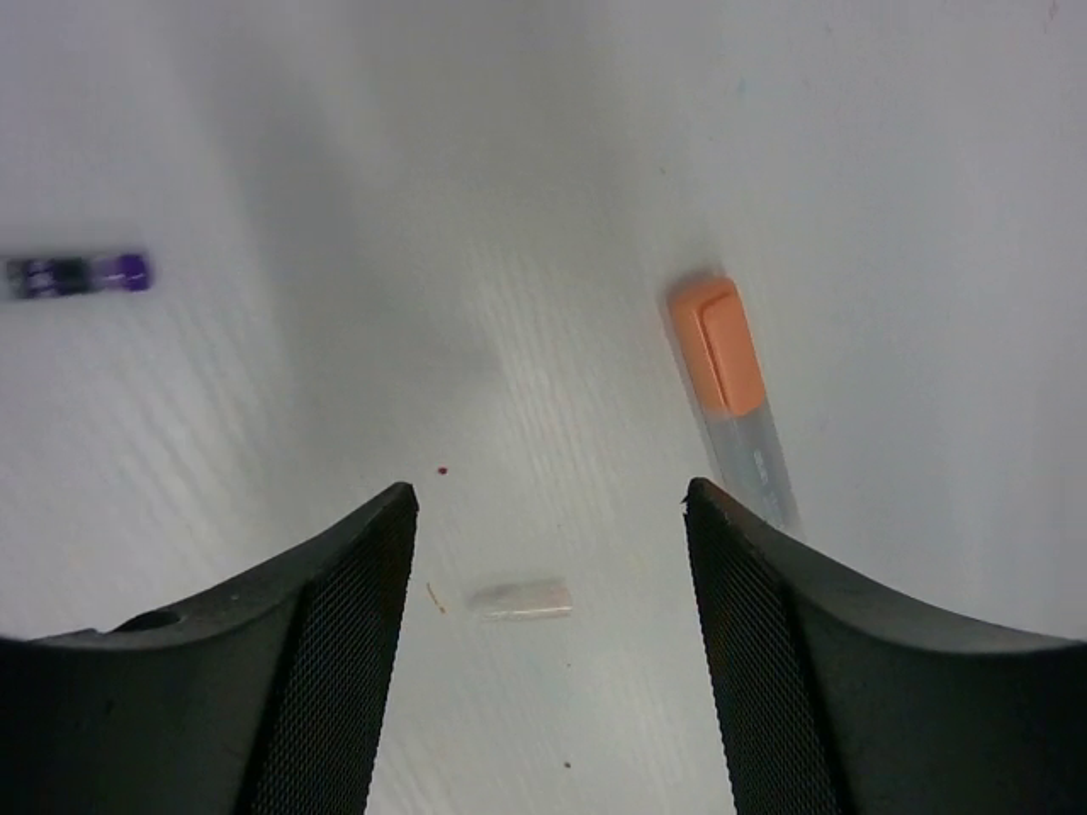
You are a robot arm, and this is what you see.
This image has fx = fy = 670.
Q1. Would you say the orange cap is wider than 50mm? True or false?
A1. false

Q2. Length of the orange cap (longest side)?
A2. roughly 48mm

